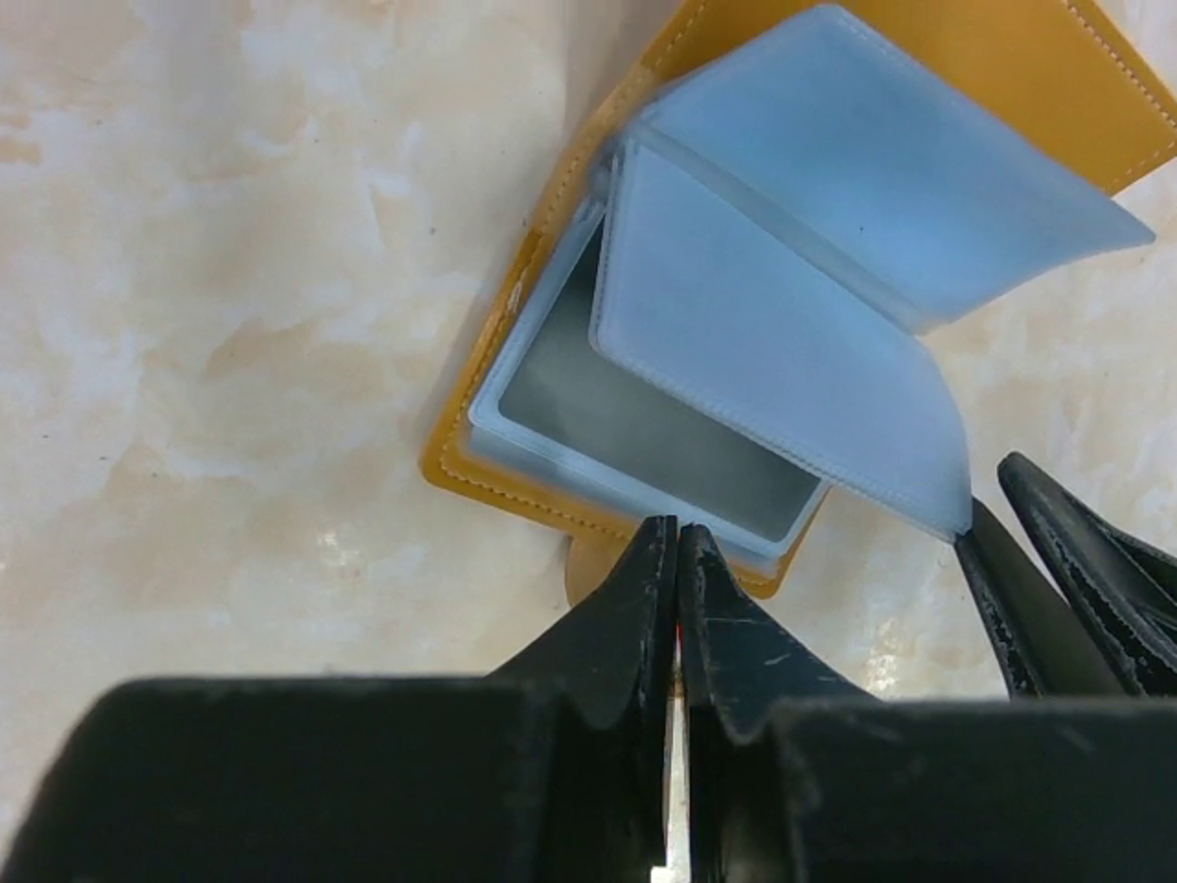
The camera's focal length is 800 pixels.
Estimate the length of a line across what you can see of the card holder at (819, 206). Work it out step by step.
Real size ≈ 10.1 cm
Opposite edges: (578, 205), (966, 452)
Size in the image = √((966 − 578)² + (452 − 205)²) = 460 px
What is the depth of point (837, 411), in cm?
15.8
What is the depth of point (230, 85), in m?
0.139
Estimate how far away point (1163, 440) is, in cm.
27.6
